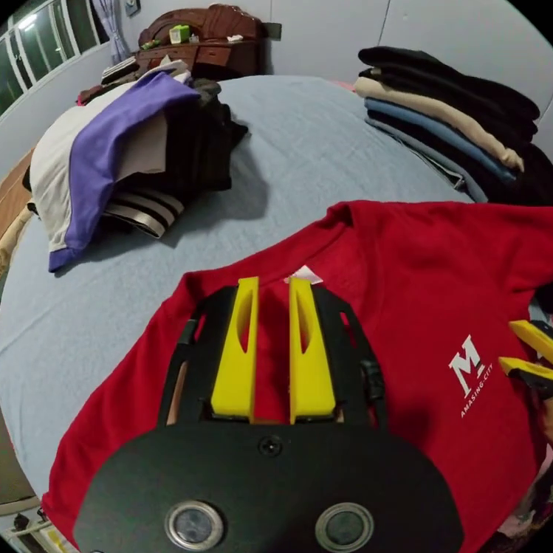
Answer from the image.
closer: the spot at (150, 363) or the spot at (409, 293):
the spot at (150, 363)
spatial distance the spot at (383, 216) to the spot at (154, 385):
27 centimetres
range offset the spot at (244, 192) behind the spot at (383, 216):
4 centimetres
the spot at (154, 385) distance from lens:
14 centimetres
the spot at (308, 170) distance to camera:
26 centimetres
